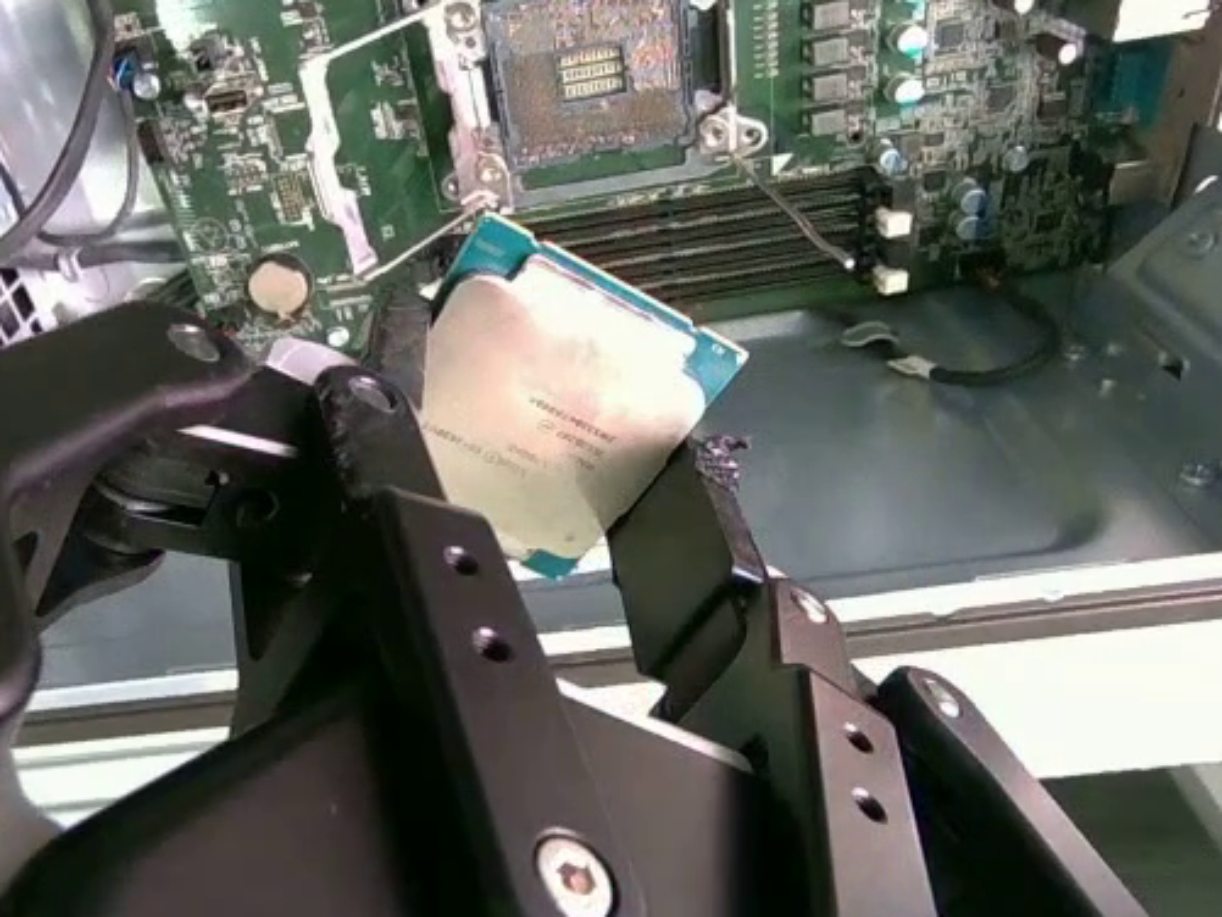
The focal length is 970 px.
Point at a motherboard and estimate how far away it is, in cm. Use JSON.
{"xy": [367, 67], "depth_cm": 29.1}
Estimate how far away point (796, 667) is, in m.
0.103
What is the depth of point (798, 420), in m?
0.292
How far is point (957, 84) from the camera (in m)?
0.289
